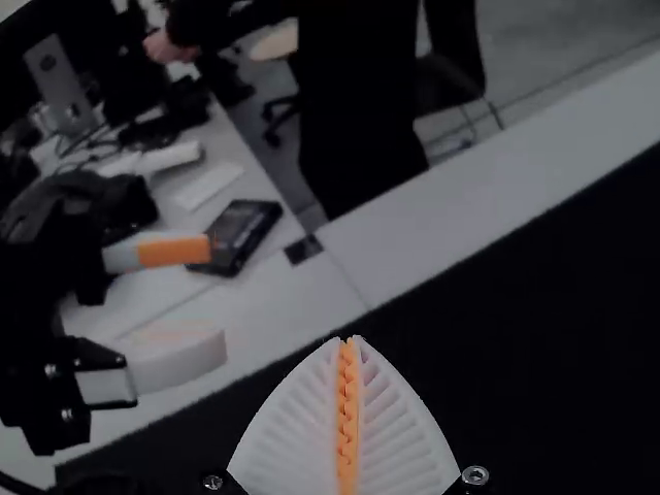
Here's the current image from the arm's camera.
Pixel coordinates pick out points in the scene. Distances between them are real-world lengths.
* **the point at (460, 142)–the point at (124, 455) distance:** 66.3 inches
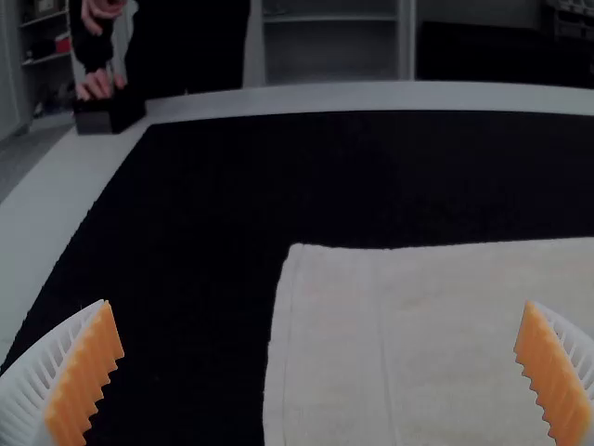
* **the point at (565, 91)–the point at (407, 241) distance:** 25.6 inches
